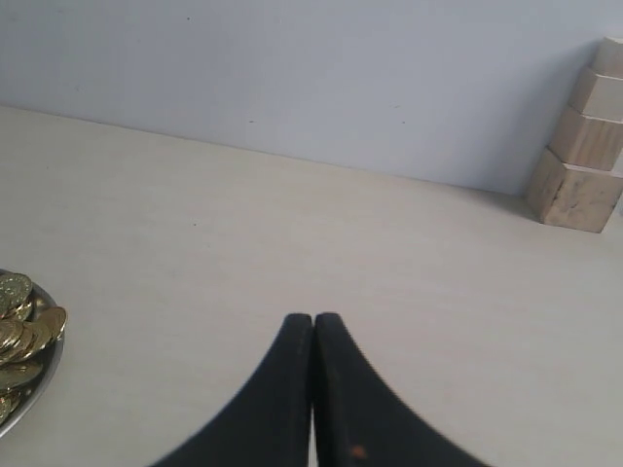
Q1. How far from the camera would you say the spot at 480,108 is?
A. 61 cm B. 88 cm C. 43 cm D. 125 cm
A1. A

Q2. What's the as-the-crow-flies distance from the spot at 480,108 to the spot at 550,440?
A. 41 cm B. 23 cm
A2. A

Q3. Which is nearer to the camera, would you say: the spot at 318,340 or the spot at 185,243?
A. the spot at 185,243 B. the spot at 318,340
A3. B

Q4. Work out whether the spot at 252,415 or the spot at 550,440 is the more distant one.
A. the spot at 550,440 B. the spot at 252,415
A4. A

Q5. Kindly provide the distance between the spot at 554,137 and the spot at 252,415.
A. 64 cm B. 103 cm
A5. A

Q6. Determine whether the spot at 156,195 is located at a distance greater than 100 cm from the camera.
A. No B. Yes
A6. A

